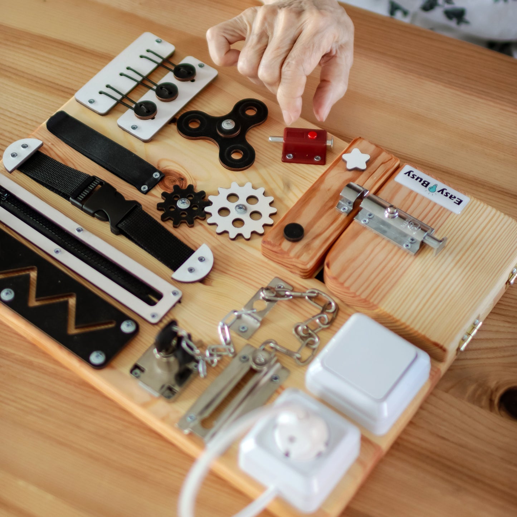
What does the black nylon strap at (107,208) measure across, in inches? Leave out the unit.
1.0
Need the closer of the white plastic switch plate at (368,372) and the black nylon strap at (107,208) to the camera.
white plastic switch plate
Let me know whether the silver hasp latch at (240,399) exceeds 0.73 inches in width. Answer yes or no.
Yes
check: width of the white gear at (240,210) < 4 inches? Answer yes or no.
Yes
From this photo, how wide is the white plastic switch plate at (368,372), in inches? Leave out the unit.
2.7
